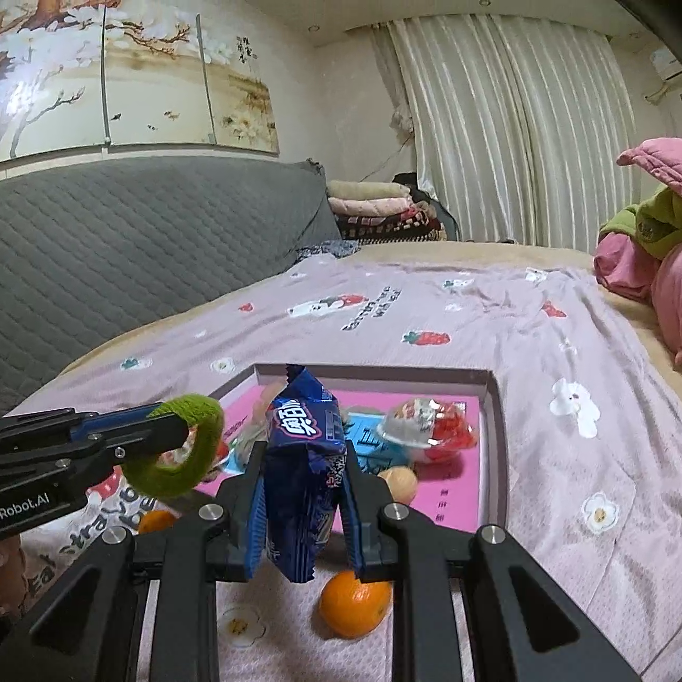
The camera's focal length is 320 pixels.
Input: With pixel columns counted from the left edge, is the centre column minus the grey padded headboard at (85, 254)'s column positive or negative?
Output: positive
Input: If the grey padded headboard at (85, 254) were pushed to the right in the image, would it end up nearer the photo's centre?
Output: yes
